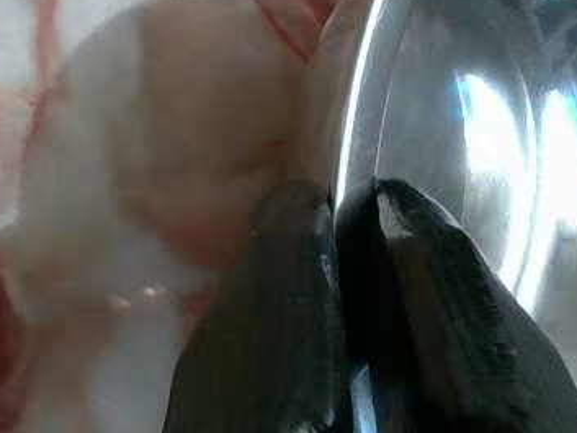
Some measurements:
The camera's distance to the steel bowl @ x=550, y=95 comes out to 194 mm.
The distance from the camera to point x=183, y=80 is 127 mm.
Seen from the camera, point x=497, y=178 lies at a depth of 190 mm.
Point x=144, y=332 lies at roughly 120 mm from the camera.
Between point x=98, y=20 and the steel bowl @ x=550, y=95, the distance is 137 mm.
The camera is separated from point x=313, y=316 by 65 mm.
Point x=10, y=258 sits 104 mm from the camera.
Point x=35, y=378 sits 106 mm from the camera.
